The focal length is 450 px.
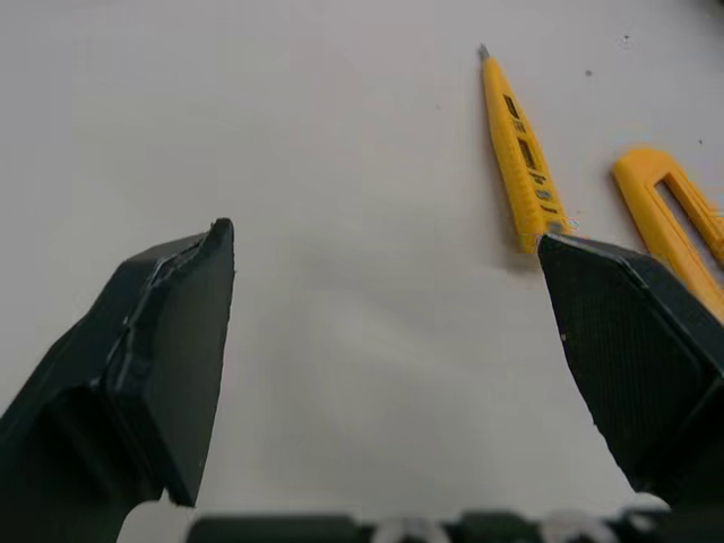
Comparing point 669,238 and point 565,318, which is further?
point 669,238

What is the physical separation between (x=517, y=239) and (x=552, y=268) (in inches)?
3.72

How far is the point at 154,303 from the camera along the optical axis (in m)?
0.061

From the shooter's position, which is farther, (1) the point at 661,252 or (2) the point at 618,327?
(1) the point at 661,252

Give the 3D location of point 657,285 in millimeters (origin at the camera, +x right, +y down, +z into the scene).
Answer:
(45, 2, 66)

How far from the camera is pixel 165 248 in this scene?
0.257ft

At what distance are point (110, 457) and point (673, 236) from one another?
0.672ft

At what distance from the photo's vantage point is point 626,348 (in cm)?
6.9

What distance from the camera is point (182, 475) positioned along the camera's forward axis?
2.55 inches

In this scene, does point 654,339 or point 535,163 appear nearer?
point 654,339

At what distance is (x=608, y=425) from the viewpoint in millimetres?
74

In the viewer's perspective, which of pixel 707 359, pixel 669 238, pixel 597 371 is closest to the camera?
pixel 707 359

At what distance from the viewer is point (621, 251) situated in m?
0.075

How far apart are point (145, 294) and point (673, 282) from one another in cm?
7.9

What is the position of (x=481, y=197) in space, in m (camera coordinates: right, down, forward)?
(0.054, -0.033, 0.200)

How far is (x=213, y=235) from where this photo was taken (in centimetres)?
8.9

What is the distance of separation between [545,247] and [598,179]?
0.454ft

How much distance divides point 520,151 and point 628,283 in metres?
0.155

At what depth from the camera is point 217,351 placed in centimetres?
8.4

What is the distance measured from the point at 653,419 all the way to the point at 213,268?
2.99 inches

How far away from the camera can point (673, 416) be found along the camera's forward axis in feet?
0.197

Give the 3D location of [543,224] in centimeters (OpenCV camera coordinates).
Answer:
(7.3, -1.8, 17.9)

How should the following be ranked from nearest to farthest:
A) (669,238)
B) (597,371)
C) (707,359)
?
(707,359)
(597,371)
(669,238)
